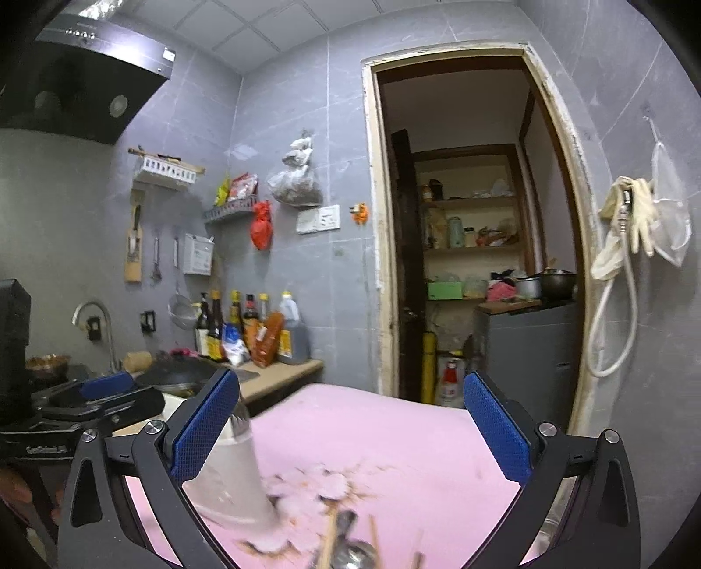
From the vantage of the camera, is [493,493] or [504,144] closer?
[493,493]

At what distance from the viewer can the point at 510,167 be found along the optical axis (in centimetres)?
163.8

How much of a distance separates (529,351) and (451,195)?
1.450 m

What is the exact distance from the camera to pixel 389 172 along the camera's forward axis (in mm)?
889

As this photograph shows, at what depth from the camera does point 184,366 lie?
642 mm

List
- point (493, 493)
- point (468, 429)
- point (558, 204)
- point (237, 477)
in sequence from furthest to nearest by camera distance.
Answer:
point (558, 204), point (468, 429), point (493, 493), point (237, 477)

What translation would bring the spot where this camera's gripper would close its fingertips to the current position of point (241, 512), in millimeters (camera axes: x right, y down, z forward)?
(-109, 186, 59)

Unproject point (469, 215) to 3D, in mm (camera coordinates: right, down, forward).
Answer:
(962, -615, 1930)

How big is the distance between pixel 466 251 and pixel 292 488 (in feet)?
6.483

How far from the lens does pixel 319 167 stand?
0.940 metres

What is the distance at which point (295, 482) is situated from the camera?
0.293 meters

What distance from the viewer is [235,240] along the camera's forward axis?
3.687ft

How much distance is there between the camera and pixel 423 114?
1.591 meters

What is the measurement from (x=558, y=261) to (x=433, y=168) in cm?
128.1

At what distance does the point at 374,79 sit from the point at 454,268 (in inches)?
59.86

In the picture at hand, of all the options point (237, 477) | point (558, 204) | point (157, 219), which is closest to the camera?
point (237, 477)

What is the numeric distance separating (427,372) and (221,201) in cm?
160.9

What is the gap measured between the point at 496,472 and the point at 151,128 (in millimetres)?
1462

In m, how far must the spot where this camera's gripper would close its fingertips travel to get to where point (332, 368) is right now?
0.847

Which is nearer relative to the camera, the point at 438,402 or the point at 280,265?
the point at 280,265

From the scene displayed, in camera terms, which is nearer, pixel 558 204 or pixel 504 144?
pixel 558 204

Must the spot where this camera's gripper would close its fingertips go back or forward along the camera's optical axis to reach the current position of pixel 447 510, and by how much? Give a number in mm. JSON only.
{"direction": "forward", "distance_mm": 87}

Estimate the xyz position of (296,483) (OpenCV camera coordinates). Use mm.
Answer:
(-68, 256, 290)

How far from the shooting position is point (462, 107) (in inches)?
55.39

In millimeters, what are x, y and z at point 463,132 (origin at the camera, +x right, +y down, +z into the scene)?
(924, -1276, 1729)

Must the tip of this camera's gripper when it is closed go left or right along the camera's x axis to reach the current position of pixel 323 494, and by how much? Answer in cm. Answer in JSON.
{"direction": "left", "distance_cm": 3.2}

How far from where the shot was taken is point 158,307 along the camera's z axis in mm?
855
